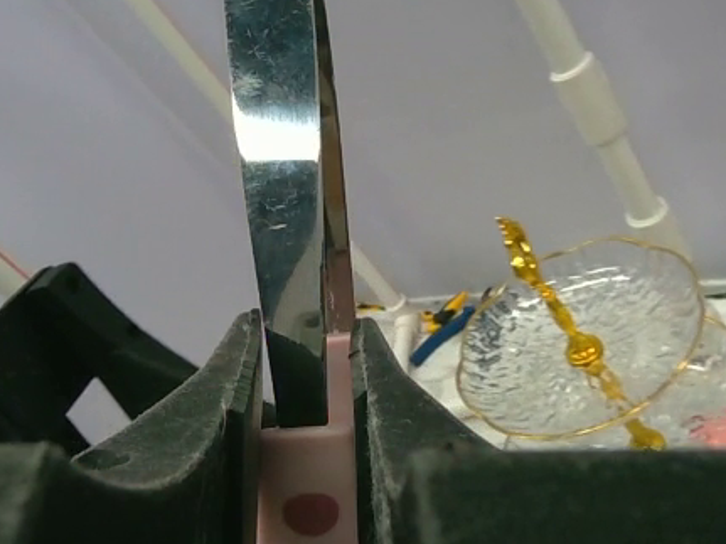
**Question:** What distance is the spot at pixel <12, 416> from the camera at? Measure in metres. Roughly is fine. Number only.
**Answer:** 0.25

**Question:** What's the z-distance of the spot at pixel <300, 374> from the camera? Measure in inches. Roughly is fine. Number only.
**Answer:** 5

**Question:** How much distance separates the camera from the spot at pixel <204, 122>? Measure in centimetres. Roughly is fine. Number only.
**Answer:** 90

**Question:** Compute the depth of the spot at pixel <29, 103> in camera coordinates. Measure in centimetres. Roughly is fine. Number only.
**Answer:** 80

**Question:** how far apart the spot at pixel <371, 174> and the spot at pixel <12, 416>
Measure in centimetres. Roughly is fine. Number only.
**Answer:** 64

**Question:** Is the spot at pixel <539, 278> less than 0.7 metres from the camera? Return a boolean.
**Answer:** True

